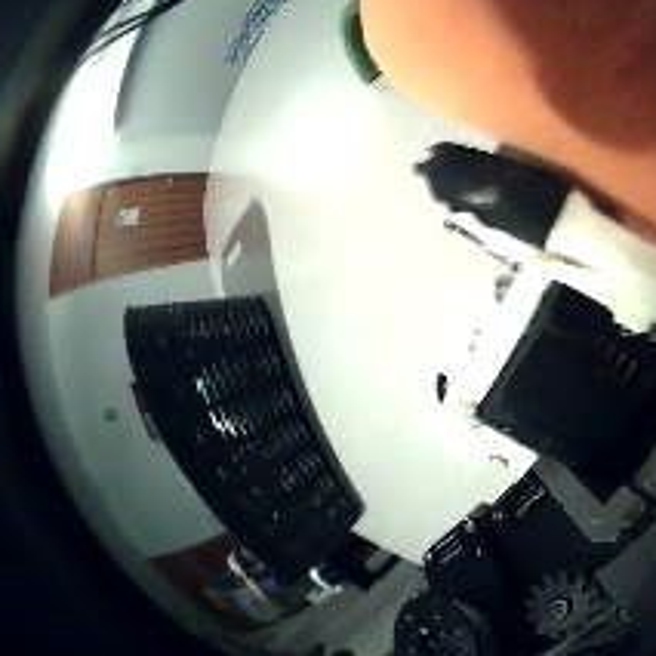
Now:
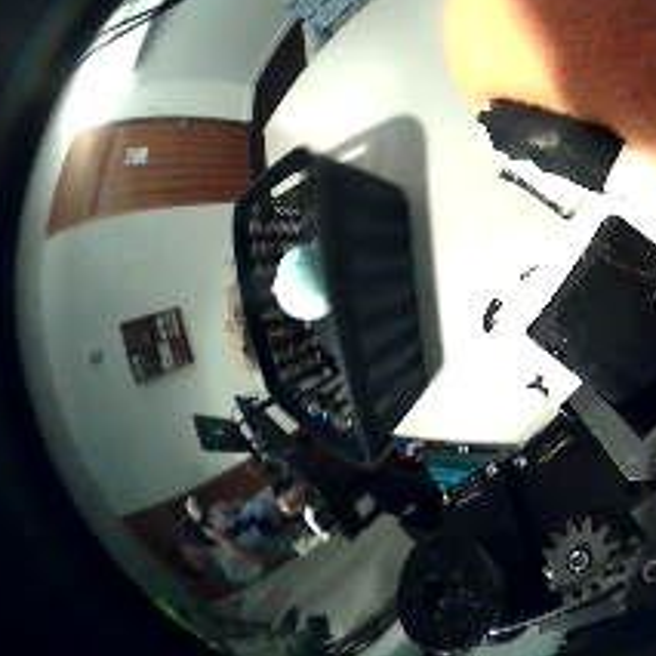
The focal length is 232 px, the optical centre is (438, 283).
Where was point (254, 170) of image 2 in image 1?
hidden
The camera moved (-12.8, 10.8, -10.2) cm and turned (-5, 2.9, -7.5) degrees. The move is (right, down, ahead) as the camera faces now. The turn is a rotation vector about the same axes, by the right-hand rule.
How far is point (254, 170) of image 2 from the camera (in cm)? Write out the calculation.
Match in image 1: hidden, so can't triangulate
Depth ≈ 221.6 cm
